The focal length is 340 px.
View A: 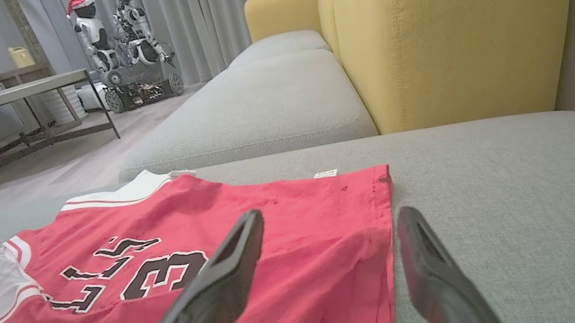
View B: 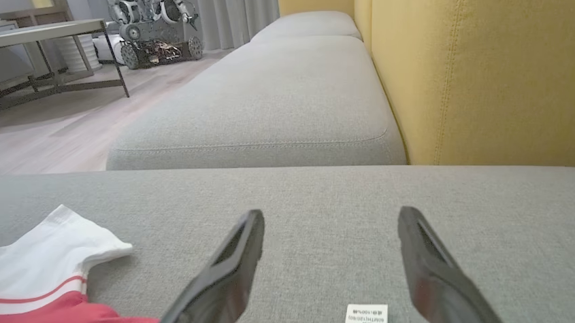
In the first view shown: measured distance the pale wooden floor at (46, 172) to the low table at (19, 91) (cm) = 44.8
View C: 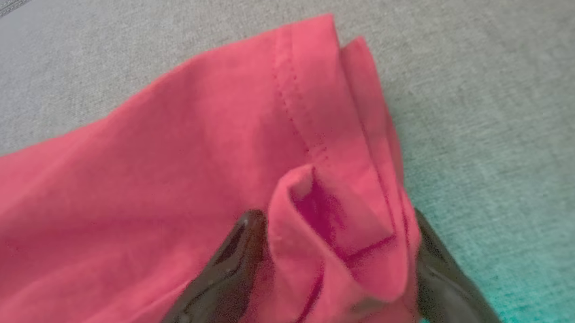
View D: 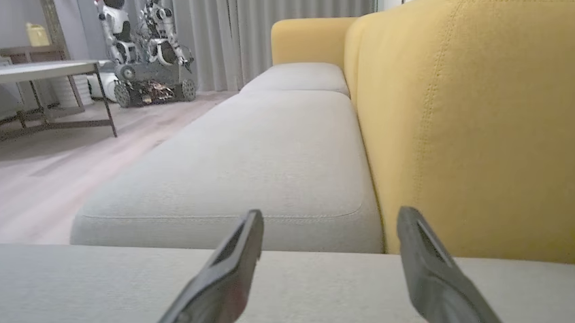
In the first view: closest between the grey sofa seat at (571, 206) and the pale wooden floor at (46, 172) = grey sofa seat
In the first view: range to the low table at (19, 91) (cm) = 196.3
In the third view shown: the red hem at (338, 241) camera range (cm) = 8.5
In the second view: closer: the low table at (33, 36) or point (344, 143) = point (344, 143)
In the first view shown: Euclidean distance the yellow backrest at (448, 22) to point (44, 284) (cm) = 60.1
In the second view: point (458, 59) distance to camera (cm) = 44.0
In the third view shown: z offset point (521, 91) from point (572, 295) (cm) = 2.8
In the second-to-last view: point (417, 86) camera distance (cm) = 11.2
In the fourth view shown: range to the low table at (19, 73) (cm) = 188.5
